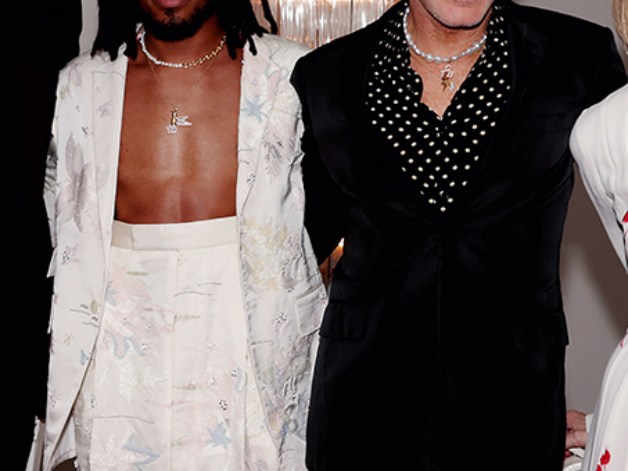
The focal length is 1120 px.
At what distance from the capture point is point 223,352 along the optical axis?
8.17 feet

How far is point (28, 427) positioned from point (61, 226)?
0.49 meters

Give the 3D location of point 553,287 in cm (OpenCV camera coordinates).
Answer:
(50, 11, 243)

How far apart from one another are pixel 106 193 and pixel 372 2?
4.16 ft

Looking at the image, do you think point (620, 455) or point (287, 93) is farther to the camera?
point (287, 93)

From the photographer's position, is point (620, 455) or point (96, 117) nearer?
point (620, 455)

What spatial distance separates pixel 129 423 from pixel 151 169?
58 centimetres

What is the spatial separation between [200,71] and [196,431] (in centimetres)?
83

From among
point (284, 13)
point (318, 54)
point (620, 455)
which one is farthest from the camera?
point (284, 13)

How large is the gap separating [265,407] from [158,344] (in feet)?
0.91

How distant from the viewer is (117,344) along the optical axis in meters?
2.51

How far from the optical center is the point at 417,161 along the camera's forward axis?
7.85 ft

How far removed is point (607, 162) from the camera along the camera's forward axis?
7.24 ft

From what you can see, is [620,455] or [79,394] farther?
[79,394]

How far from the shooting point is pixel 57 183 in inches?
102

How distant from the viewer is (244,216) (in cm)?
249

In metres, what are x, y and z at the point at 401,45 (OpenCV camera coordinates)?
(0.19, -0.43, 2.51)

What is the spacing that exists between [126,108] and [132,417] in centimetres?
71

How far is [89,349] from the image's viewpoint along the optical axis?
2.51 meters

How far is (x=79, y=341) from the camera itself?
2508mm

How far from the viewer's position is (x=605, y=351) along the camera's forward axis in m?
6.02

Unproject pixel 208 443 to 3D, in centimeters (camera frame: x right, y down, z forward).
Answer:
(-24, 46, 250)

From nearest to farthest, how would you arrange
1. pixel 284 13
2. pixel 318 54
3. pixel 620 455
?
pixel 620 455, pixel 318 54, pixel 284 13
